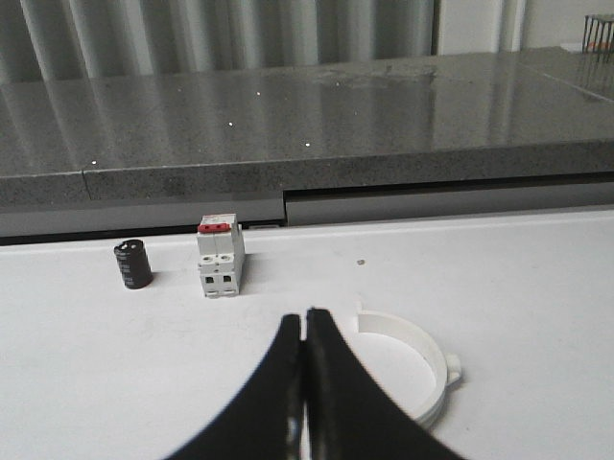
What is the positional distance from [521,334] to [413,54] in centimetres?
78.2

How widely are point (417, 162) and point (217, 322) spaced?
0.292 meters

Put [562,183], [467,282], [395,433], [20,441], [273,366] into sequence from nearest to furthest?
[395,433] < [273,366] < [20,441] < [467,282] < [562,183]

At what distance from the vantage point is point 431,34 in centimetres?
103.0

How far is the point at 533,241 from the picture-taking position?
544 millimetres

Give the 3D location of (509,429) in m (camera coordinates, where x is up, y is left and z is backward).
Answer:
(-0.148, -0.144, -0.333)

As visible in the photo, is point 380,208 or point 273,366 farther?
point 380,208

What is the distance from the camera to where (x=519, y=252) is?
526mm

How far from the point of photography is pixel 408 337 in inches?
16.22

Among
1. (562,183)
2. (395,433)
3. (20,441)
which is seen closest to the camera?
(395,433)

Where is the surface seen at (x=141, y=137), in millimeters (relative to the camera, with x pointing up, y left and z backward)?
(112, 224, -653)

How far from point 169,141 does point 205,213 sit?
0.116 metres

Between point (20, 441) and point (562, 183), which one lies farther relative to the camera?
point (562, 183)

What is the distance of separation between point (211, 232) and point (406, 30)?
2.486ft

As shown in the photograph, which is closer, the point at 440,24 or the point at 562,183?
the point at 562,183

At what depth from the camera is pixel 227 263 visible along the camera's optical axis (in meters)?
0.470

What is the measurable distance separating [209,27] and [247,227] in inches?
22.42

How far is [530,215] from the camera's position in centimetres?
59.7

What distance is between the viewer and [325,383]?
81 mm

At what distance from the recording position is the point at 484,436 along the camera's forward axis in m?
0.330

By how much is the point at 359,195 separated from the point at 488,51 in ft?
2.142

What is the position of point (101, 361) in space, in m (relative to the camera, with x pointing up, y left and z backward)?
(-0.126, 0.179, -0.420)

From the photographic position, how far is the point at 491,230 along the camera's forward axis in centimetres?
57.1
